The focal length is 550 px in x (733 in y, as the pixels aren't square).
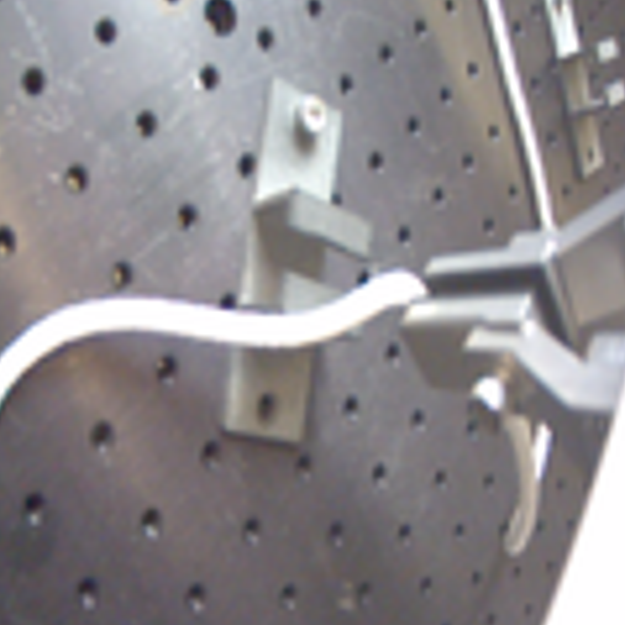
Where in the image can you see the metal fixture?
[296, 270]

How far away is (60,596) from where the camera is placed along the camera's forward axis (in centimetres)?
13.9

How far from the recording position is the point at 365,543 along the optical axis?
7.92 inches

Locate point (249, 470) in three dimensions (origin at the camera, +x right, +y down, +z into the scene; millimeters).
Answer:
(-20, 38, 174)

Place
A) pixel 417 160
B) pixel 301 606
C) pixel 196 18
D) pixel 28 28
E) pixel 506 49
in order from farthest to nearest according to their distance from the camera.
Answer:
pixel 506 49, pixel 417 160, pixel 301 606, pixel 196 18, pixel 28 28

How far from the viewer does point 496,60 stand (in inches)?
9.91

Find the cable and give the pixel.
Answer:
(207,323)

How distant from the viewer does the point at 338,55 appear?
0.196 meters

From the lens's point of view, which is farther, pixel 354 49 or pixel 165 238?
pixel 354 49

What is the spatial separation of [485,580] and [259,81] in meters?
0.195

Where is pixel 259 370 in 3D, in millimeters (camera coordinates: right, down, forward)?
(-17, 14, 173)

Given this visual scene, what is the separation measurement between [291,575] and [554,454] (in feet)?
0.546

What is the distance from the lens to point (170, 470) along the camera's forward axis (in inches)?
6.27

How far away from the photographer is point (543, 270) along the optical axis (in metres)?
0.111

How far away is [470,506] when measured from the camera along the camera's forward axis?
23.6 cm

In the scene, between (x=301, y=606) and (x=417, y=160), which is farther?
(x=417, y=160)

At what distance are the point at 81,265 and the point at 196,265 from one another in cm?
3.6

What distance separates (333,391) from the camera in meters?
0.194

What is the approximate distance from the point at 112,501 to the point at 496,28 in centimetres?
22.6
